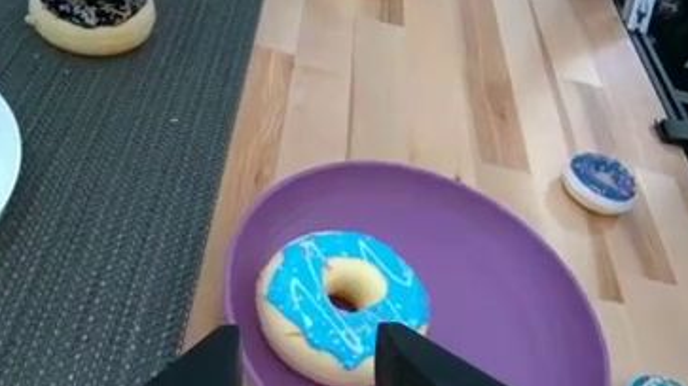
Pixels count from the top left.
<question>In this image, which is closer: the surface at <533, 269> or the surface at <643, 35>? Return JSON.</question>
<answer>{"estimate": "surface at <533, 269>"}</answer>
<question>How much farther away does the surface at <635, 165> sit than the surface at <353, 360>? (Unit: cm) Roughly is fine. Return JSON.</question>
<answer>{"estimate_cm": 23}</answer>
<question>The surface at <334, 349> — depth? (Unit: cm) Roughly is fine. Return JSON.</question>
<answer>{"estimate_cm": 27}</answer>
<question>How far is the surface at <353, 360> to the surface at <213, 216>? (Unit: cm) Roughly is fine. Return JSON.</question>
<answer>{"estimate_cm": 12}</answer>
<question>Looking at this photo, what's the depth of the surface at <683, 368>? (Unit: cm) Roughly is fine. Return JSON.</question>
<answer>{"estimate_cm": 36}</answer>
<question>What's the camera's distance to the surface at <213, 216>? (Unit: cm) Roughly is fine. Return JSON.</question>
<answer>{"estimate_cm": 34}</answer>
